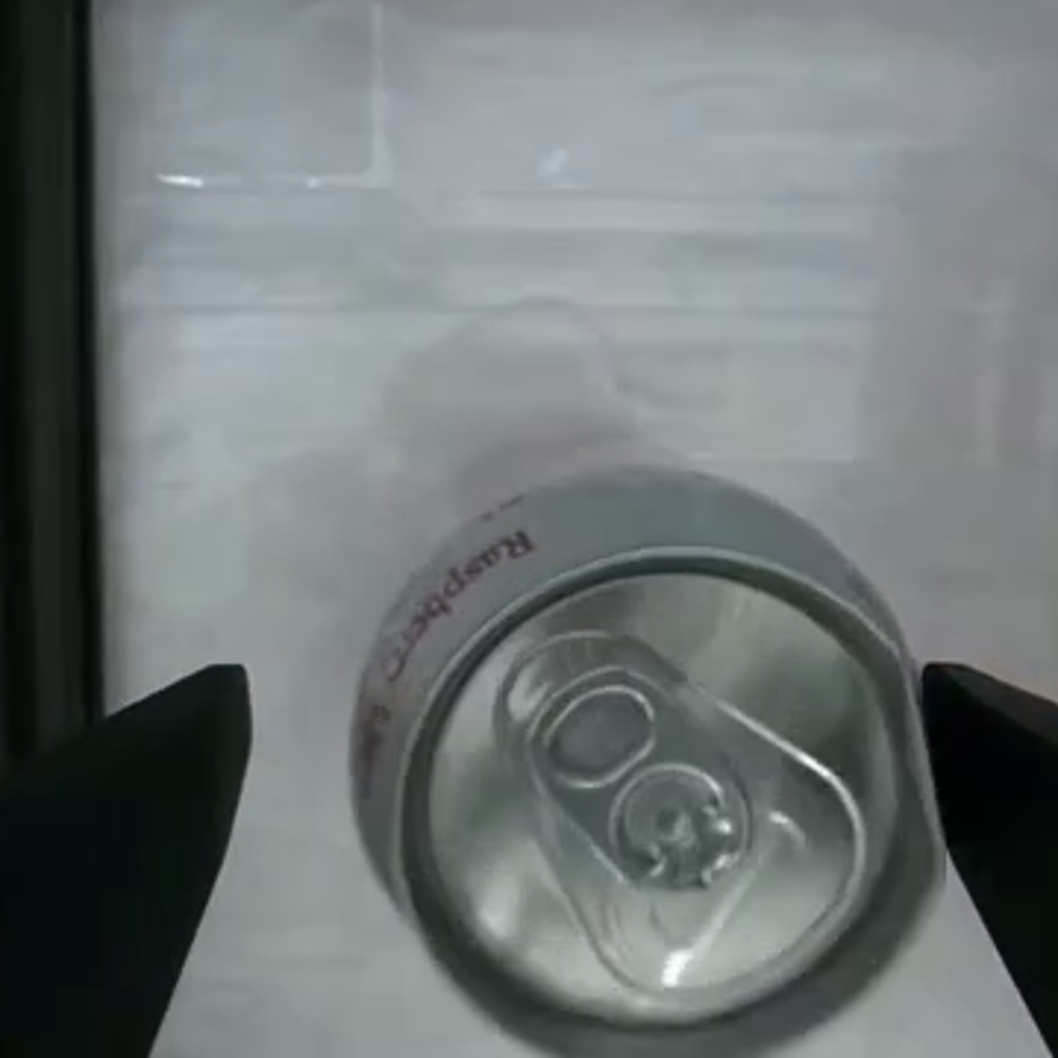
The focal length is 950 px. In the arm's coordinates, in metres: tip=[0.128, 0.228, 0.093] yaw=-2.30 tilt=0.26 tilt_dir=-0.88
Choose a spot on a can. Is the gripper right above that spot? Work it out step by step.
Can: at (648, 771)
Spot straight below the gripper: (572, 704)
Gap right in the image ≈ 0.008 m
Gap up in the image ≈ -0.006 m
Image right, in the arm's axes = (cos(yaw), sin(yaw)) = (cos(-2.30), sin(-2.30)) = (-0.666, -0.746)
Image up, in the arm's axes = (-sin(yaw), cos(yaw)) = (0.746, -0.666)
Move = gap right × image right + gap up × image up = 0.008 × (-0.666, -0.746) + (-0.006) × (0.746, -0.666) = (-0.010, -0.002) m
Goal = tip + move = (0.128, 0.228) + (-0.010, -0.002) = (0.118, 0.226) m
Distance to move = √((-0.010)² + (-0.002)²) = 0.010 m
Lined up (within 0.02 m)? 0.010 < 0.02, so yes
